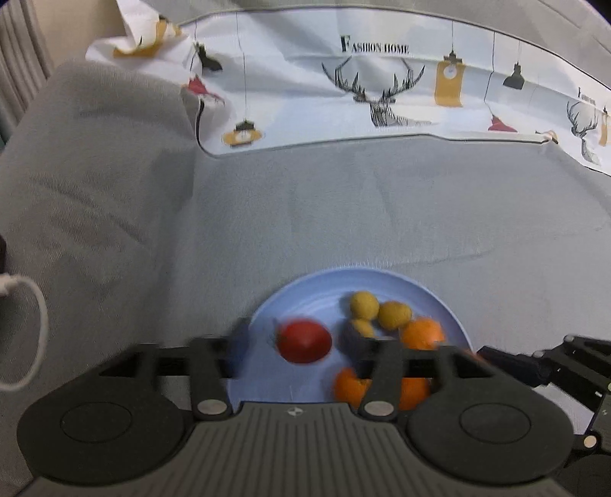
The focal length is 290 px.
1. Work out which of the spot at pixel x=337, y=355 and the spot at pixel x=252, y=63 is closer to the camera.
Pretty sure it's the spot at pixel x=337, y=355.
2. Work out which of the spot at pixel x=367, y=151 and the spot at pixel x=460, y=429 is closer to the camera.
Pretty sure it's the spot at pixel x=460, y=429.
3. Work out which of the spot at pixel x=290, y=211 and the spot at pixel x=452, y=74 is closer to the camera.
Pretty sure it's the spot at pixel x=290, y=211.
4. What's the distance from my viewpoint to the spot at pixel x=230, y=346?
Maybe 9.6 centimetres.
